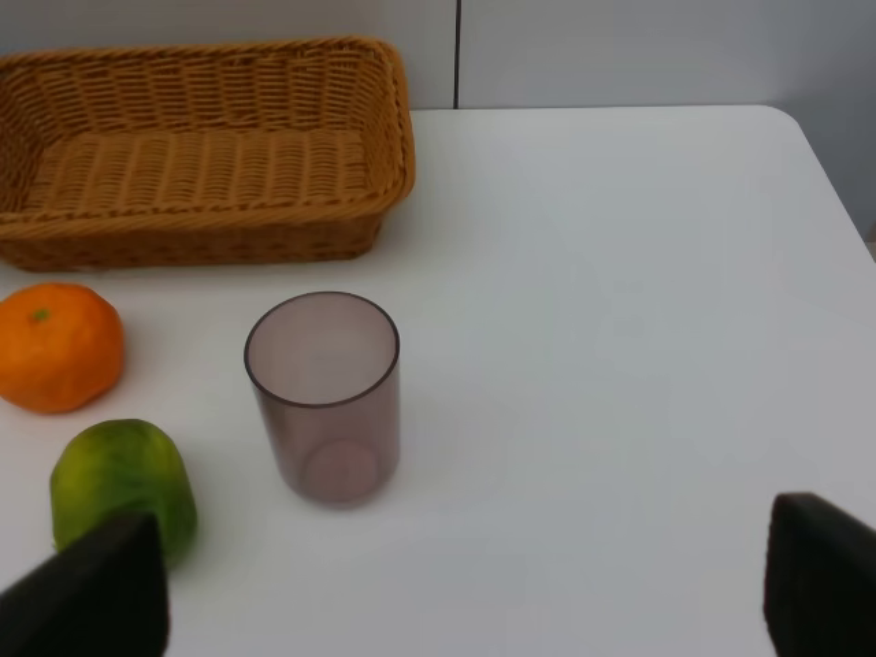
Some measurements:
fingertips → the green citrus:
11.3 inches
